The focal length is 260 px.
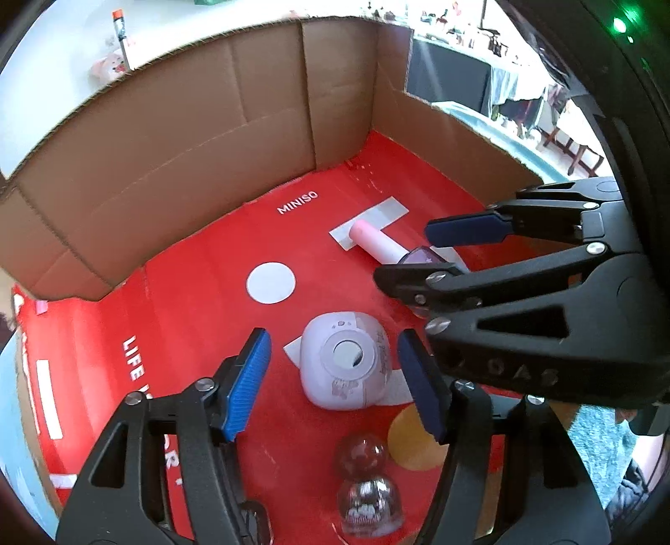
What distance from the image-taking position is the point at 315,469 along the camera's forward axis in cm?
10.3

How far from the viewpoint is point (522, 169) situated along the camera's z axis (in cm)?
12.0

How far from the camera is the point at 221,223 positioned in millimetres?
191

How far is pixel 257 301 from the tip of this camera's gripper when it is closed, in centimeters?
5.6

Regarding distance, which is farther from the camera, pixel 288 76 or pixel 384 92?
pixel 384 92

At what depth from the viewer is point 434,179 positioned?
0.189 m

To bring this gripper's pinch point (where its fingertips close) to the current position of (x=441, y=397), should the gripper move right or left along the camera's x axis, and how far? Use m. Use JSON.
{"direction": "right", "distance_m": 0.034}

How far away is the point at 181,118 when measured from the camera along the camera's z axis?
0.388ft

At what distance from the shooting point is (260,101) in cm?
14.2

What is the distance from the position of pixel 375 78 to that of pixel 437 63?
3.356 ft

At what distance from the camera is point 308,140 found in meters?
0.190

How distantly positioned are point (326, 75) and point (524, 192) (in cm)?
15.5

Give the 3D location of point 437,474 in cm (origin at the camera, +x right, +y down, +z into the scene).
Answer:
(5.5, 10.9, 9.5)

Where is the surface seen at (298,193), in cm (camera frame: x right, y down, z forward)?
(-2.8, -6.1, 20.7)

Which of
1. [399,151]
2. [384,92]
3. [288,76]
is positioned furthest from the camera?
[399,151]

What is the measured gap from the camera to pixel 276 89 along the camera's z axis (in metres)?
0.142

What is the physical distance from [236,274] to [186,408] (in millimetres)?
115

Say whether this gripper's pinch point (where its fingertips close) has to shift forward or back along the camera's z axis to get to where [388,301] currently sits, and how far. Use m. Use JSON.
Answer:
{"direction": "forward", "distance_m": 0.028}

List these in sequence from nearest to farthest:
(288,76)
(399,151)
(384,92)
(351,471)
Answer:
1. (351,471)
2. (288,76)
3. (384,92)
4. (399,151)

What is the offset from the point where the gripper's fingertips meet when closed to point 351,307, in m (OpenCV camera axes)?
(0.012, -0.010, 0.026)

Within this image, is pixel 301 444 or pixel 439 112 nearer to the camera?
pixel 301 444

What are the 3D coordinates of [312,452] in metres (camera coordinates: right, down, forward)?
(-0.010, 0.095, 0.109)

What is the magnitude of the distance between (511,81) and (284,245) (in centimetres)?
137.0

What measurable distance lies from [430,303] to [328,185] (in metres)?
0.148

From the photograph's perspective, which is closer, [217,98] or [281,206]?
[217,98]

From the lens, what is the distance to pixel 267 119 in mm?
156

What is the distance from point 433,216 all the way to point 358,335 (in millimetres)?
123
